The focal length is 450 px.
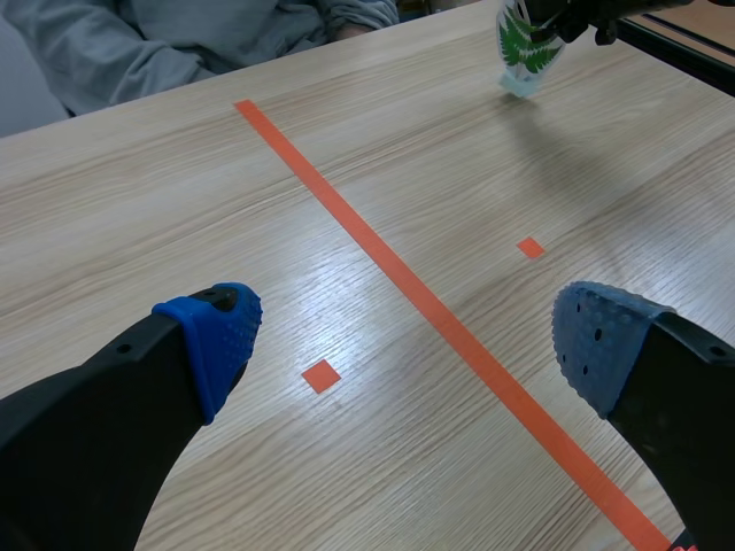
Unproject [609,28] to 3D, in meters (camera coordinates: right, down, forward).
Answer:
(0.210, -0.227, 0.394)

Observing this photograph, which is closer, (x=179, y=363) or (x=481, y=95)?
(x=179, y=363)

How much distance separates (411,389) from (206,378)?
0.229 metres

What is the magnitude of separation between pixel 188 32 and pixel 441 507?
0.698 metres

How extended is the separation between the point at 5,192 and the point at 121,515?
44.8 centimetres

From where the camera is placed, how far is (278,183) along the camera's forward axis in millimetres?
421

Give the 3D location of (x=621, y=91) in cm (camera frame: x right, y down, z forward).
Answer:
(30.1, -23.3, 53.7)

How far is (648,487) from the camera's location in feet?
0.915

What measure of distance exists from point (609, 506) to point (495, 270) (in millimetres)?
184

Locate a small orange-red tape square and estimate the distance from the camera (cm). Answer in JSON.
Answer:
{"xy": [323, 374], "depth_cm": 31.4}

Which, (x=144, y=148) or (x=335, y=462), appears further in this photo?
(x=144, y=148)

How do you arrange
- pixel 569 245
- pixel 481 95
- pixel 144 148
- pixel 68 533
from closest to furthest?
1. pixel 68 533
2. pixel 569 245
3. pixel 144 148
4. pixel 481 95

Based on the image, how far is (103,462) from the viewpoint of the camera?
0.070 m

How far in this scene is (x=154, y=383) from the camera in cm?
8.1

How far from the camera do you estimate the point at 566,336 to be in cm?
11.3

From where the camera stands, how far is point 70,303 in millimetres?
337

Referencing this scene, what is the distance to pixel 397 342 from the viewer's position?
33.1 cm

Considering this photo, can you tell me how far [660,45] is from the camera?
2.031 ft
